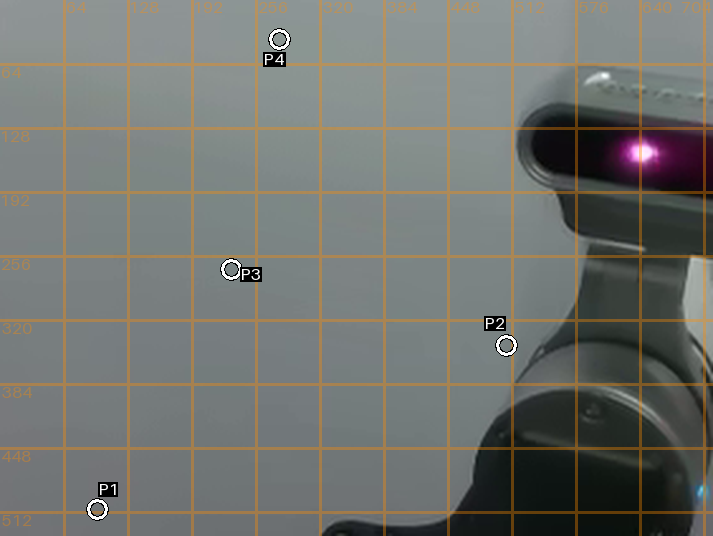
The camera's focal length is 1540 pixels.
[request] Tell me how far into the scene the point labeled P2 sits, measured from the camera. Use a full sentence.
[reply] The point labeled P2 has a depth from the camera of 88.5 centimeters.
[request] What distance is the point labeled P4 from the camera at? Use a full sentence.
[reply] Seen from the camera, the point labeled P4 lies at a depth of 90.1 centimeters.
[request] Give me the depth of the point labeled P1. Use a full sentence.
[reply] The point labeled P1 sits 88.9 centimeters from the camera.
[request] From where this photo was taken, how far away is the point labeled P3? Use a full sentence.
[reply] The point labeled P3 sits 89.4 centimeters from the camera.
